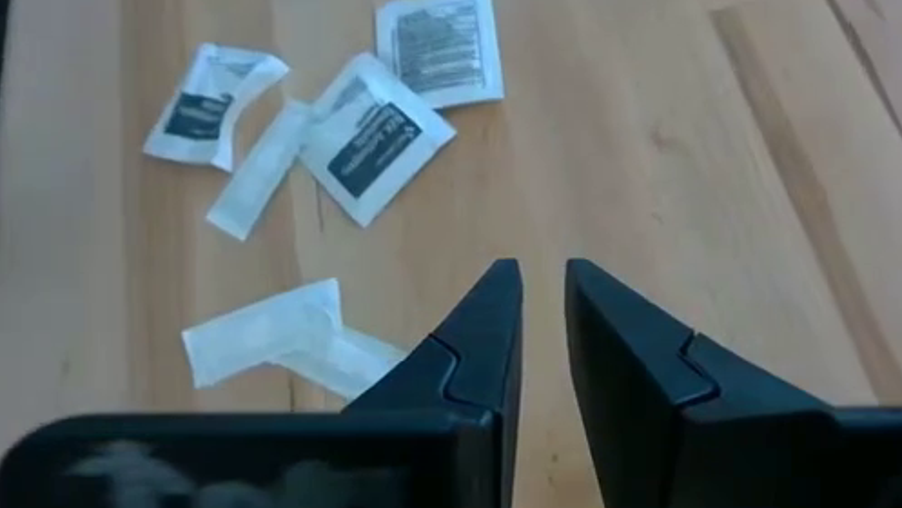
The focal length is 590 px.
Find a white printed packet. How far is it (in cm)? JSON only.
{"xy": [438, 48], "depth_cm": 24.4}
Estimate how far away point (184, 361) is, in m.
0.217
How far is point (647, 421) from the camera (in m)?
0.069
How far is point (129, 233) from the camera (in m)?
0.240
